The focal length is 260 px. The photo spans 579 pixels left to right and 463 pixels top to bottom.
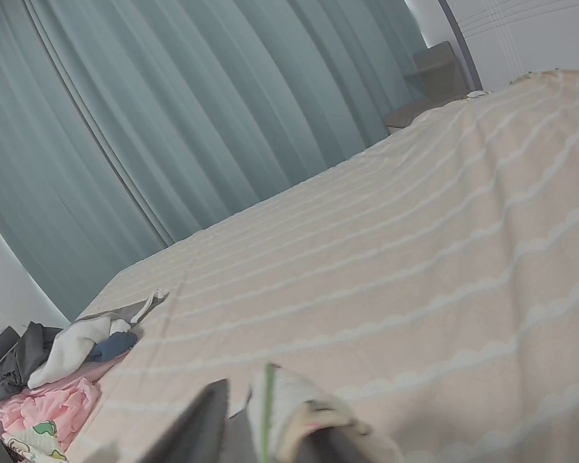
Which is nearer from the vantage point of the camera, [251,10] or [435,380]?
[435,380]

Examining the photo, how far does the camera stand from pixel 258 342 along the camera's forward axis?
357mm

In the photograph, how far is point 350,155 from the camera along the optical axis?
4.273ft

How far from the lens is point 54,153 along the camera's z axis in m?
1.266

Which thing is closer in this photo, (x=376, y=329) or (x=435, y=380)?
(x=435, y=380)

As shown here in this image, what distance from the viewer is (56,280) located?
5.600 feet

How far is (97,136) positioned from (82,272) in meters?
1.102

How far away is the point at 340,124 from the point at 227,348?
116.9 cm

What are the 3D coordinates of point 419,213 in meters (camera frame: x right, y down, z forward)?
(0.226, -0.033, 0.445)

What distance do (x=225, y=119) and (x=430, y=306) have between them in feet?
4.083

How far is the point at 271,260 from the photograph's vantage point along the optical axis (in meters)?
0.580

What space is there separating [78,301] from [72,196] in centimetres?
102.5

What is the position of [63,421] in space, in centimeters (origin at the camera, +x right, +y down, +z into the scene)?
(-37.8, 33.3, 28.5)

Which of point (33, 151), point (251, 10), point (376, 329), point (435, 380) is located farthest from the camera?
point (33, 151)

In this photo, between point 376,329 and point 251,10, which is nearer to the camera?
point 376,329

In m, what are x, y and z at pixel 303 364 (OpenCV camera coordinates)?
(0.019, 0.155, 0.289)

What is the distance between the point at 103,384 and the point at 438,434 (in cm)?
57.7

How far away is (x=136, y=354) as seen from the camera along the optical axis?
0.462 meters

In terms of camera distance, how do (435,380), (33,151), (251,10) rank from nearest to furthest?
(435,380) < (251,10) < (33,151)

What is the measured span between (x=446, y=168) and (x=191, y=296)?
620 mm

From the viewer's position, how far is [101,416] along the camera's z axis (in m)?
0.319

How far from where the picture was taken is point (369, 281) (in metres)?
0.366

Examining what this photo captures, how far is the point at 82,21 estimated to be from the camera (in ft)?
3.129
